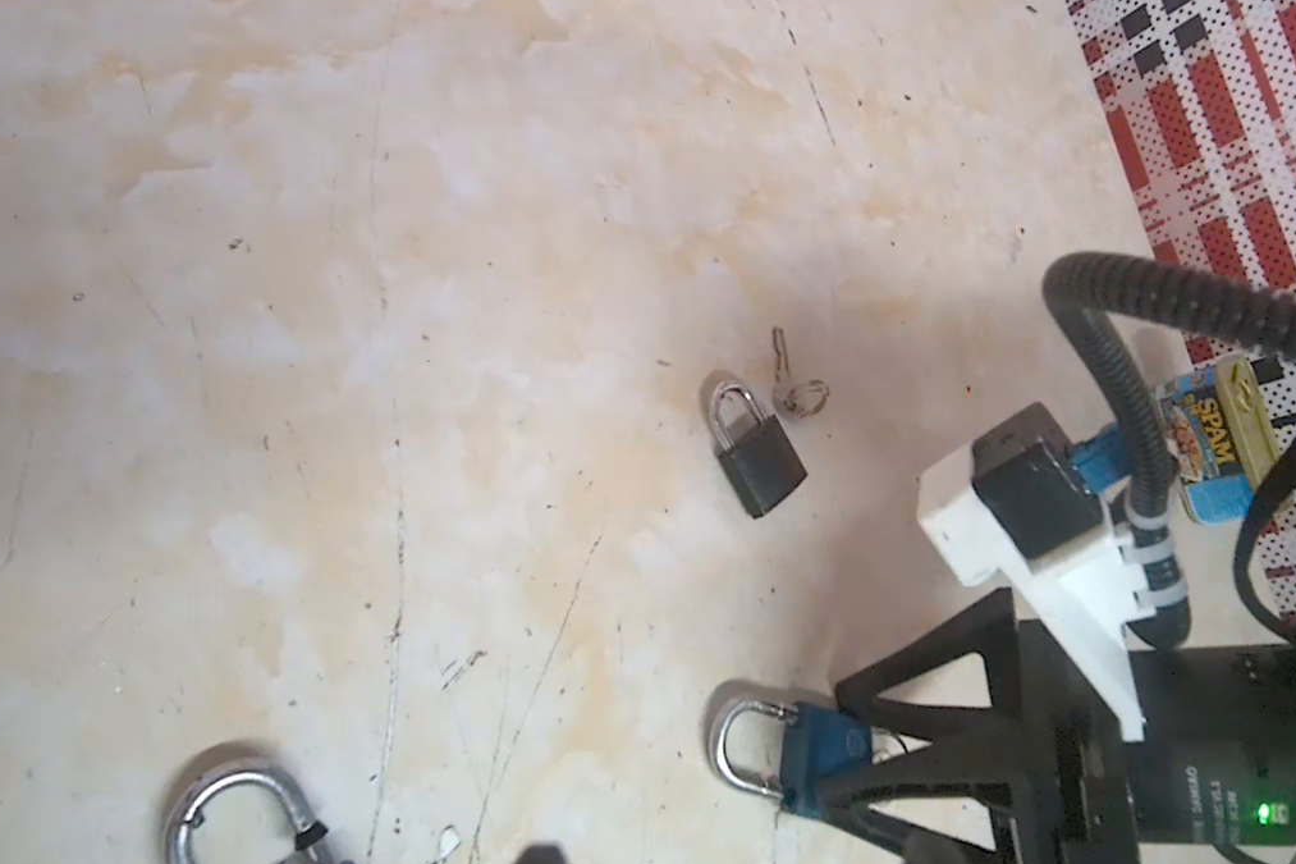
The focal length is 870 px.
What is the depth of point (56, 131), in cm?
23.2
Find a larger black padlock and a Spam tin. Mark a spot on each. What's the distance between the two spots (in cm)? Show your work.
Larger black padlock: pixel (756, 466), depth: about 34.2 cm
Spam tin: pixel (1217, 439), depth: about 56.9 cm
Offset in the image plane: about 30.8 cm
Depth offset = 56.9 - 34.2 = 22.7 cm
Straight-line distance = sqrt(offset in the image plane^2 + depth offset^2) = sqrt(30.8^2 + 22.7^2) = 38.3 cm
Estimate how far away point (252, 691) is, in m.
0.23
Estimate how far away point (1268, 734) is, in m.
0.26
